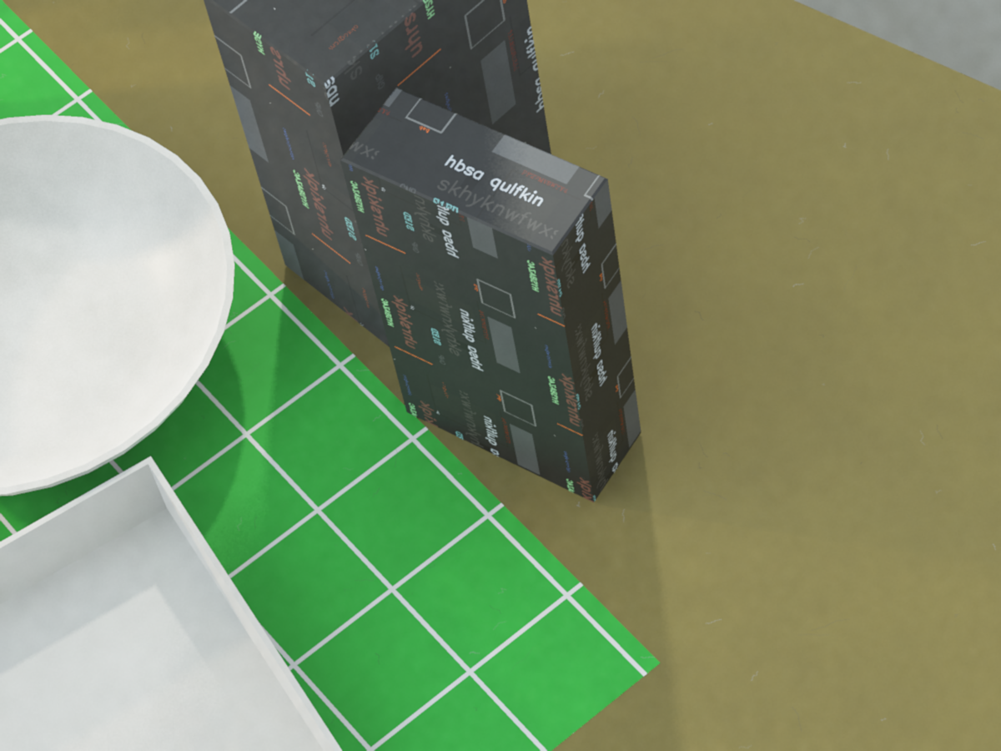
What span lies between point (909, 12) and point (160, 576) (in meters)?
0.529

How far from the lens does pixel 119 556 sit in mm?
1069

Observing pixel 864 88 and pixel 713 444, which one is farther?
pixel 864 88

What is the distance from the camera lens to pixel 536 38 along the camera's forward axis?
1191mm

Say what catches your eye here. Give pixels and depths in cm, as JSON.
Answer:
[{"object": "box", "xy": [497, 290], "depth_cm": 96.6}]

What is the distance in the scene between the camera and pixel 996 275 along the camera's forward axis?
3.602 ft

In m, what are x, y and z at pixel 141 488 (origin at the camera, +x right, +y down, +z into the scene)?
(-0.138, 0.043, 1.059)

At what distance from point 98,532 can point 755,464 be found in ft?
0.837

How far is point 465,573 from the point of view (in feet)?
3.449

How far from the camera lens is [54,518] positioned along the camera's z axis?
104.2 cm

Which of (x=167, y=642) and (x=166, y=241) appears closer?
(x=167, y=642)

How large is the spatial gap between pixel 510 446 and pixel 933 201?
206 mm

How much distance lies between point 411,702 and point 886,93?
13.17 inches

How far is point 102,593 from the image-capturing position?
1061 millimetres

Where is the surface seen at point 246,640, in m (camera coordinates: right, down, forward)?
(-0.096, 0.100, 1.043)

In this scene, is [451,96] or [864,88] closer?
[451,96]

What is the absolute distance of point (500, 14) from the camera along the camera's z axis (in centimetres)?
102.5

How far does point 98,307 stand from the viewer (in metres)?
1.134
